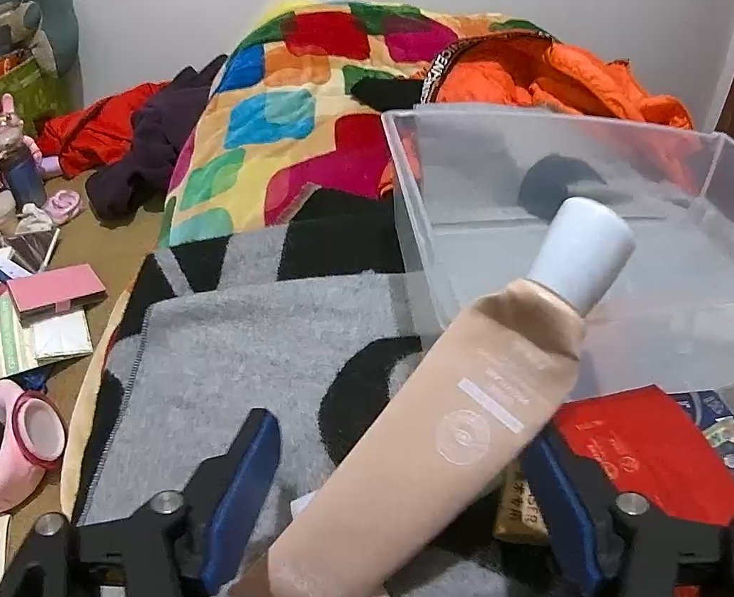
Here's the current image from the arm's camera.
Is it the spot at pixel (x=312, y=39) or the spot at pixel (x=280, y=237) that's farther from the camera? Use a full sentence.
Of the spot at pixel (x=312, y=39) and the spot at pixel (x=280, y=237), the one sitting further away is the spot at pixel (x=312, y=39).
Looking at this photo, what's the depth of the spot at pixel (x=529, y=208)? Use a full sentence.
The distance between the lens and the spot at pixel (x=529, y=208) is 0.265 m.
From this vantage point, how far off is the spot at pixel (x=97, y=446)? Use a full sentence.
In camera coordinates, the spot at pixel (x=97, y=446) has a depth of 0.171 m.
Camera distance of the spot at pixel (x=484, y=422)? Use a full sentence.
The distance between the lens and the spot at pixel (x=484, y=422) is 0.094 m.
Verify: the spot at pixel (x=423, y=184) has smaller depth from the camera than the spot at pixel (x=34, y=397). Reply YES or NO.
YES
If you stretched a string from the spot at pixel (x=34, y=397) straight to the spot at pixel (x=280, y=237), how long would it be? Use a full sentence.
The actual distance between the spot at pixel (x=34, y=397) and the spot at pixel (x=280, y=237) is close to 0.407 m.
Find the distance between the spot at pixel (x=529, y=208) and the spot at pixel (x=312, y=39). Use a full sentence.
A string stretched from the spot at pixel (x=529, y=208) to the spot at pixel (x=312, y=39) would measure 0.596 m.
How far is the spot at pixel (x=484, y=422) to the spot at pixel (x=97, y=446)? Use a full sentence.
The estimated distance from the spot at pixel (x=97, y=446) to the spot at pixel (x=484, y=422) is 0.180 m.
